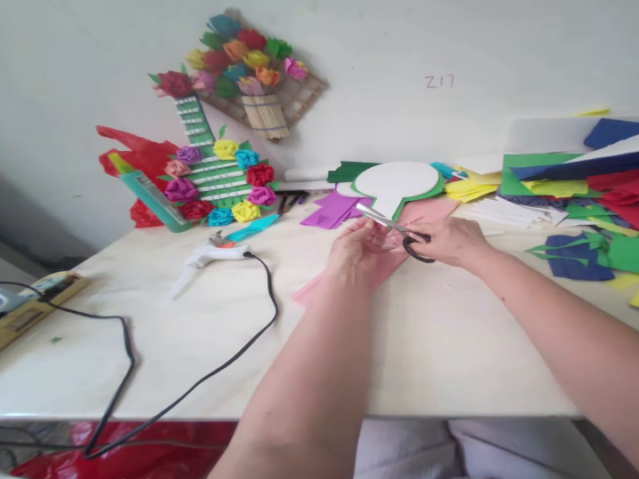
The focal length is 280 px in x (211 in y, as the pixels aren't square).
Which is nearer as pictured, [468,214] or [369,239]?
[369,239]

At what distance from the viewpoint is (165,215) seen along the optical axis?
0.660m

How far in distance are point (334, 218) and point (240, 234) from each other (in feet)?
0.631

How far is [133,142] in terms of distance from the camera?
26.04 inches

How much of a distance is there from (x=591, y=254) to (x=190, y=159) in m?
0.763

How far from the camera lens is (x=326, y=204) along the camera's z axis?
63.9cm

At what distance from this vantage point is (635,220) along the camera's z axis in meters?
0.310

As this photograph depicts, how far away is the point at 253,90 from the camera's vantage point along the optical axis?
62.1cm

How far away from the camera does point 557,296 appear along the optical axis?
0.204m

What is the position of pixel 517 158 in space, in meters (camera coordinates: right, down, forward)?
(0.468, -0.258, 0.576)

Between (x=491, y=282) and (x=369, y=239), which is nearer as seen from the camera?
(x=491, y=282)

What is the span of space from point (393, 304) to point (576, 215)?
36.1 centimetres

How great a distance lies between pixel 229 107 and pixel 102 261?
1.721 feet

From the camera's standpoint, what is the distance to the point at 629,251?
0.912ft

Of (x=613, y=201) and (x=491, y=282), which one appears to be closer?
(x=491, y=282)

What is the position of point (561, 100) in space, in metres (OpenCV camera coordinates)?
(0.546, -0.423, 0.529)

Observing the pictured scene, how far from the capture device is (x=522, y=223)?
1.317ft

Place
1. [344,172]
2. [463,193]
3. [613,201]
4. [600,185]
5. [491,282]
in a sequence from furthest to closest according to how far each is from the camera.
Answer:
[344,172] > [463,193] > [600,185] > [613,201] > [491,282]

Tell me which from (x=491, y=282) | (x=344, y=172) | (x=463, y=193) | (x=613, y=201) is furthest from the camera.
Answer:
(x=344, y=172)

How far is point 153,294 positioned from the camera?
0.488m

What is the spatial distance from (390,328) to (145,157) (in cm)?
67.3

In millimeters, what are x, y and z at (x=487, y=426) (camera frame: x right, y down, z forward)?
(217, 325, 321)

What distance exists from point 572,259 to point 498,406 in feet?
0.860
